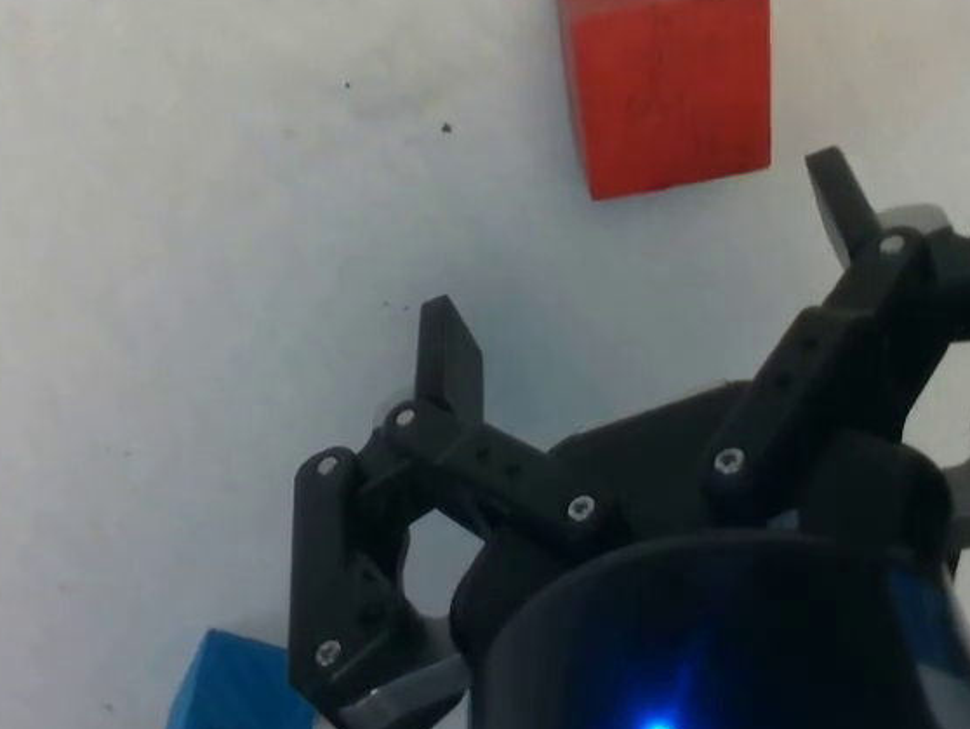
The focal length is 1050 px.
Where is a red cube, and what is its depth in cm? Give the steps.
Location: (666, 37)
Opposite edges: (566, 79), (768, 76)
Span in the image = sqrt((768 - 566)**2 + (79 - 76)**2) = 202 px
Real span ~ 5.1 cm
Depth = focal length * real span / span in the image = 1050 * 5.1 / 202 = 26.5 cm
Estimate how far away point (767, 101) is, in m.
0.27
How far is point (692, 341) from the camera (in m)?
0.37
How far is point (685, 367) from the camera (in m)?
0.38
